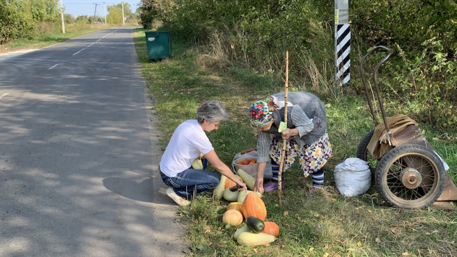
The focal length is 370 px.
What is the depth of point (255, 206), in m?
3.625
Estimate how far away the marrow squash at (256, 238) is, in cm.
326.2
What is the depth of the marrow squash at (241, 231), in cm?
340.0
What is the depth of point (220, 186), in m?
4.215
